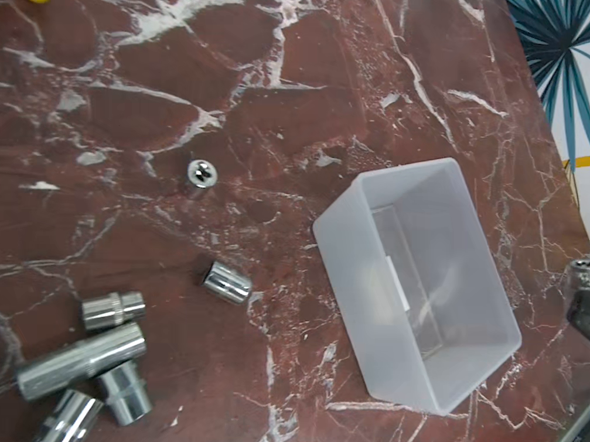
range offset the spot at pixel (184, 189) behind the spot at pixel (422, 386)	0.044 meters.
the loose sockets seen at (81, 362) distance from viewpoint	0.198 meters.
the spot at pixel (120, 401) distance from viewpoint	0.200 meters.
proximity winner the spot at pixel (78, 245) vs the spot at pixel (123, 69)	The spot at pixel (78, 245).
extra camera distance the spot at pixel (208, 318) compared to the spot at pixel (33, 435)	0.048 meters.
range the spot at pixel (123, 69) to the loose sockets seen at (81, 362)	0.162 meters.
